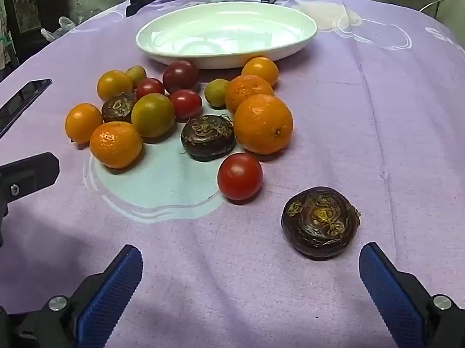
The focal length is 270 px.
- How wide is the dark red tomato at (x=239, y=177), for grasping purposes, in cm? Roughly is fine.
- Somewhere near 3cm.
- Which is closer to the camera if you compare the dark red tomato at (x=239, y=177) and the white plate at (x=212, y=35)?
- The dark red tomato is in front.
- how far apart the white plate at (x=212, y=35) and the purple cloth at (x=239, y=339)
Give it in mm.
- Somewhere around 393mm.
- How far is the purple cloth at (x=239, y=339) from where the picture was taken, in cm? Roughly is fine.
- Close to 12cm.
